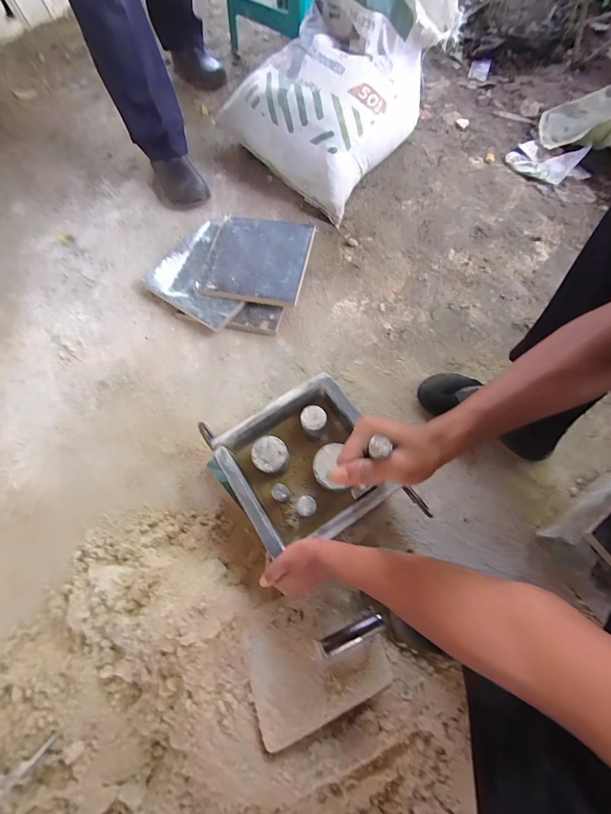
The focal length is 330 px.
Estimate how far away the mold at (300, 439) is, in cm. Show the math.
Edges: (267, 405), (334, 539)
Physical span ≈ 26.3 cm
Span in the image = √((334 − 267)² + (539 − 405)²) = 150 px
Distance from the camera = focal length × physical span ÷ span in the image = 330 × 26.3 ÷ 150 = 57.9 cm
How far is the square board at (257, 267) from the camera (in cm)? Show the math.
Edges: (208, 251), (306, 268)
Physical span ≈ 23.9 cm
Span in the image = √((306 − 208)² + (268 − 251)²) = 99 px
Distance from the camera = focal length × physical span ÷ span in the image = 330 × 23.9 ÷ 99 = 79.7 cm
